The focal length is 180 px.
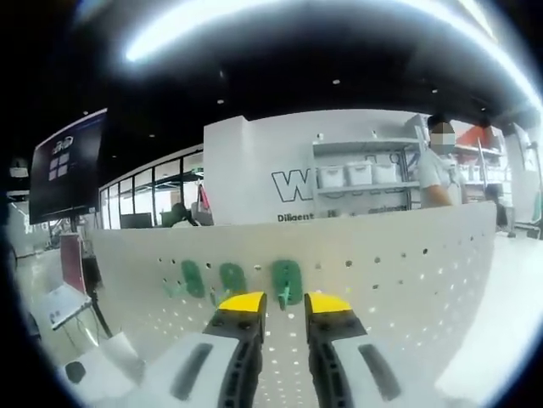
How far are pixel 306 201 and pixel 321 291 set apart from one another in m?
2.55

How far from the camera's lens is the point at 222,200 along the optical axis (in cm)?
264.7

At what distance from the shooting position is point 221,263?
156 millimetres

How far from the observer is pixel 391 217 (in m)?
0.13

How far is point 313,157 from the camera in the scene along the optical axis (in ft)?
6.44

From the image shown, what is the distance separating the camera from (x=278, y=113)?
2691 mm

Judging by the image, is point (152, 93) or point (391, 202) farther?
point (391, 202)

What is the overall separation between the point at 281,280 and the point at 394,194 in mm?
2784

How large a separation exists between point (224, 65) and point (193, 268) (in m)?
2.26

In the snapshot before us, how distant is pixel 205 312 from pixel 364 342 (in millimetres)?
172

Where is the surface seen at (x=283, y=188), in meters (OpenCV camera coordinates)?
(0.017, -0.312, 2.712)

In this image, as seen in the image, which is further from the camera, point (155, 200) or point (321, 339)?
point (155, 200)

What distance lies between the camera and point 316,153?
91.31 inches

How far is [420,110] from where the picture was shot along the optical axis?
2.18m

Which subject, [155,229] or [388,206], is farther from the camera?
[388,206]

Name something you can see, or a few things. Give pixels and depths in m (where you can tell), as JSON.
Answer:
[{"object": "pegboard", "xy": [407, 280], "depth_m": 0.128}, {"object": "standing person", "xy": [437, 178]}]

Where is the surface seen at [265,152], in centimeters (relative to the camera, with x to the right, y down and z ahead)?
(-27.6, -88.8, 273.3)

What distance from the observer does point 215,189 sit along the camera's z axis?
266.2 cm
